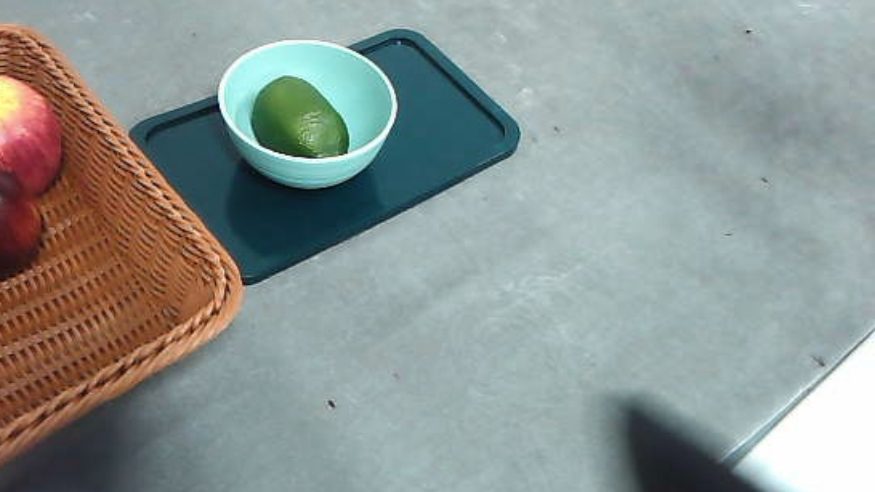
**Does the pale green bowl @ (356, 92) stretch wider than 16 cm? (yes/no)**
No

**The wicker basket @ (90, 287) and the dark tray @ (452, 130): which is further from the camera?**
The dark tray.

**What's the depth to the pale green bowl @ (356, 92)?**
52.8 cm from the camera.

